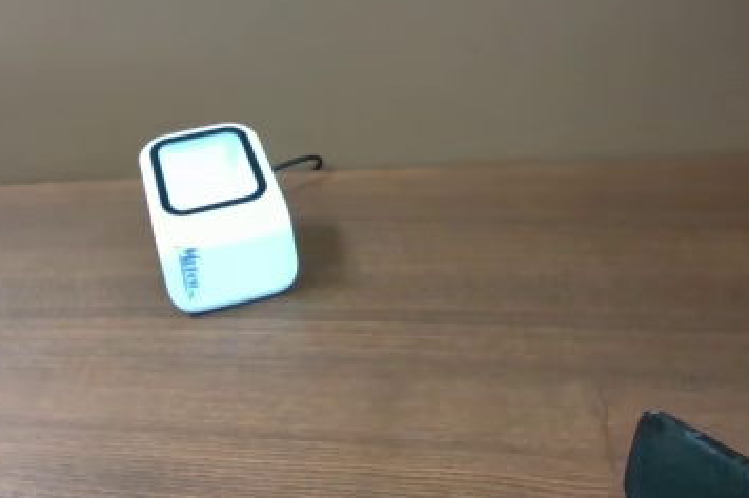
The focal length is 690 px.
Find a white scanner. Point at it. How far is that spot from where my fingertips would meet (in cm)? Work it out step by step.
Where the fingertips would meet: at (297, 444), depth ≈ 9.5 cm
White scanner: at (213, 194), depth ≈ 46.1 cm
Forward = object depth - fingertip depth = 46.1 - 9.5 = 36.6 cm
Right of the fingertips ≈ -5.7 cm
Down from the fingertips ≈ -3.4 cm
Total distance = √(forward² + right² + down²) = √(36.6² + (-5.7)² + (-3.4)²) = 37.2 cm
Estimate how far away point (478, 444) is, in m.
0.327
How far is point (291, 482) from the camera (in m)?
0.321
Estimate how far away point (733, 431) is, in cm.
31.6
